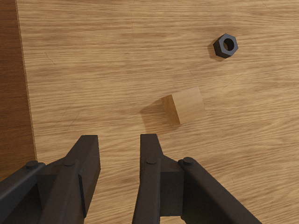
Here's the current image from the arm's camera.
Input: At what distance from the camera does the spot at <276, 170> appear, in centimeters? No need to be exact. Spell it out.
Output: thirty-two centimetres
Input: Find the distance between the block seen at <184, 106> and the spot at <276, 170>. (Unit: centimeters) No need to be exact. Spell it out.
Output: eighteen centimetres
Input: Determine whether the nut seen at <230, 44> is located at a distance greater than 20 centimetres from the camera.
Output: yes
Input: depth of the spot at <131, 177>
(Unit: centimeters) No need to be exact. Spell it out.
Output: twenty-six centimetres
Input: Determine whether the spot at <56, 91> is located at a distance greater than 36 centimetres from the camera.
Output: no
Input: Tell me: the spot at <202, 61> or the block seen at <184, 106>, which is nearer the camera?
Output: the block seen at <184, 106>
Input: Which of the spot at <136, 115> or the spot at <233, 11> is the shorter distance from the camera?
Output: the spot at <136, 115>
Input: From this vantage point, how far off is the spot at <245, 174>, in centimeters? No need to be exact. Spell it out.
Output: thirty-one centimetres
